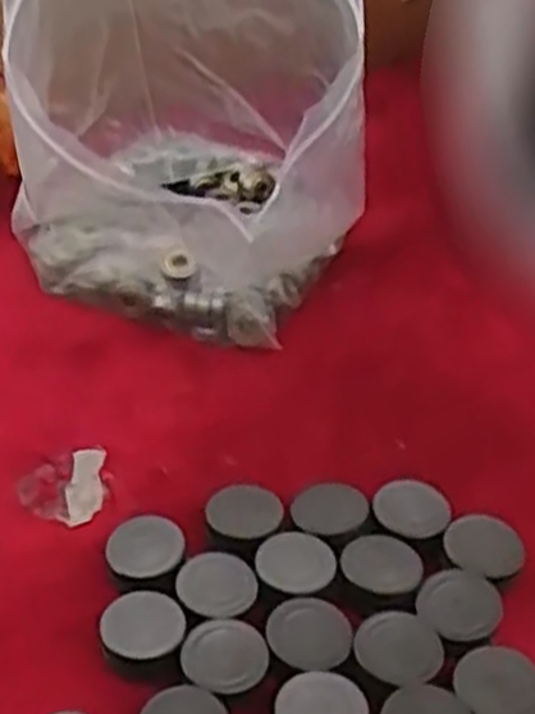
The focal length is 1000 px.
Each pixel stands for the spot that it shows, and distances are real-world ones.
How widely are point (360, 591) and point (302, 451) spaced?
0.102 m

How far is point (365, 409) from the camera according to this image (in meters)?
0.506

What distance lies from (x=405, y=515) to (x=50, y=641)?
0.155 metres

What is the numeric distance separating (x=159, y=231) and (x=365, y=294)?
0.414ft

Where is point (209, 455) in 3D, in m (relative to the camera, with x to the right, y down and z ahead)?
(-0.027, 0.046, 0.462)

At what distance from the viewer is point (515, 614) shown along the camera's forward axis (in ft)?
1.356

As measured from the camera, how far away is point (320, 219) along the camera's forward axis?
1.774 ft

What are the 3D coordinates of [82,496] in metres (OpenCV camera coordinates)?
(-0.084, 0.063, 0.443)

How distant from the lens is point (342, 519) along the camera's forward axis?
0.417 m

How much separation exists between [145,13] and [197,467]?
0.833ft

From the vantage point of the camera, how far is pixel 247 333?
1.724 ft

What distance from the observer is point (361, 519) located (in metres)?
0.418

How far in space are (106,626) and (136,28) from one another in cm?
33.8

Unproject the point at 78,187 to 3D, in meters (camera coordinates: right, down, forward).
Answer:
(-0.097, -0.086, 0.519)

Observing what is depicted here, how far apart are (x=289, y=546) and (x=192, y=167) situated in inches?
11.75

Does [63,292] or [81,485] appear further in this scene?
[63,292]

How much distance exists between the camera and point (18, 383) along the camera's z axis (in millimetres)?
501

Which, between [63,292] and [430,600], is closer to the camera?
[430,600]

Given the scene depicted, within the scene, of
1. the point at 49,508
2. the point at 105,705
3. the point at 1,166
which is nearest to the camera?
the point at 105,705

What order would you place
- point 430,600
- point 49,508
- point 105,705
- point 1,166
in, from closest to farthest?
point 105,705
point 430,600
point 49,508
point 1,166

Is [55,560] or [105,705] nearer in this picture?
[105,705]

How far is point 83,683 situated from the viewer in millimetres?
352

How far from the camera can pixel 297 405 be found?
0.496m
